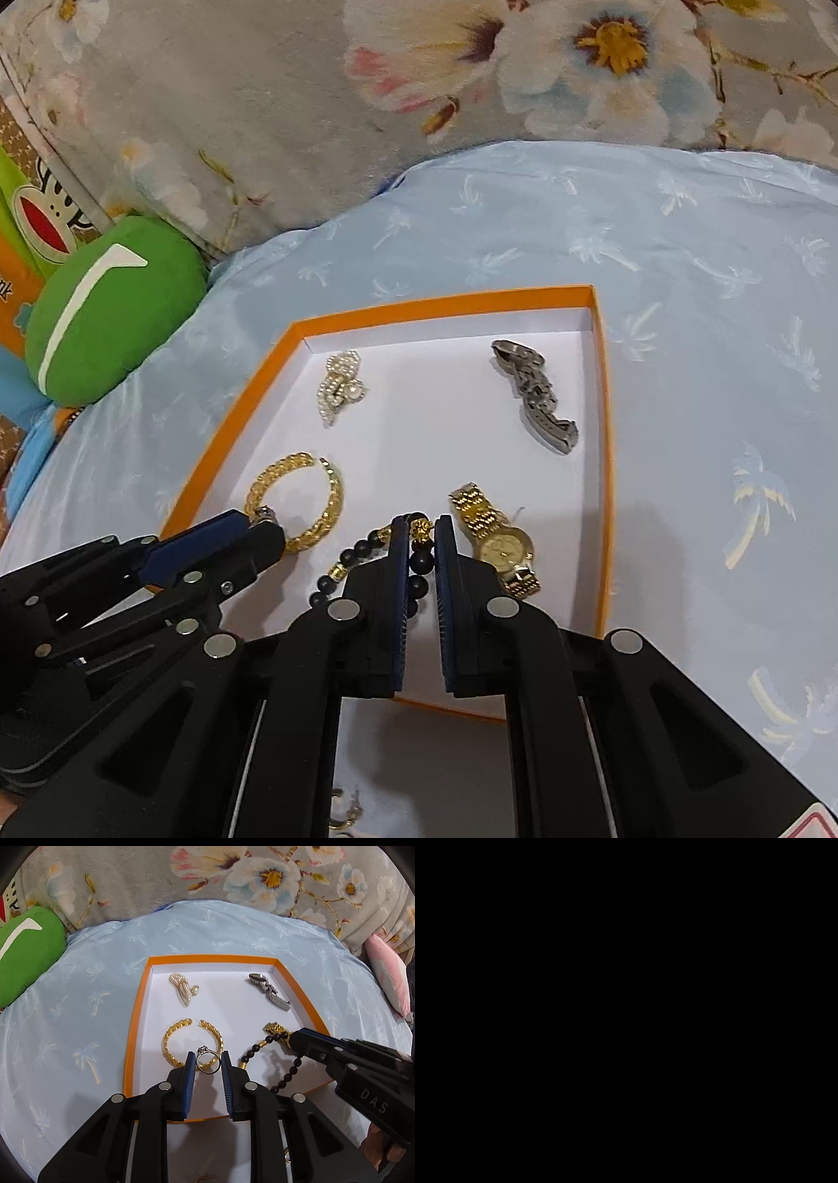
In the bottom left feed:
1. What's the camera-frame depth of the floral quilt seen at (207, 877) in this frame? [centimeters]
The floral quilt seen at (207, 877) sits 29 centimeters from the camera.
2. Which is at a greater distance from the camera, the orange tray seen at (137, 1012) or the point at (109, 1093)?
Out of the orange tray seen at (137, 1012) and the point at (109, 1093), the one further from the camera is the orange tray seen at (137, 1012).
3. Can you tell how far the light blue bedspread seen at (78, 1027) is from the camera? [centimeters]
The camera sees the light blue bedspread seen at (78, 1027) at a depth of 16 centimeters.
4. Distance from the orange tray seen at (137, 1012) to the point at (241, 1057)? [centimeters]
The Euclidean distance from the point at (241, 1057) to the orange tray seen at (137, 1012) measures 12 centimeters.
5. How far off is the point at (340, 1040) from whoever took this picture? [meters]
Measured from the camera, the point at (340, 1040) is 0.10 meters away.
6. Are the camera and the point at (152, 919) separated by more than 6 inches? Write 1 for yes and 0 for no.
1
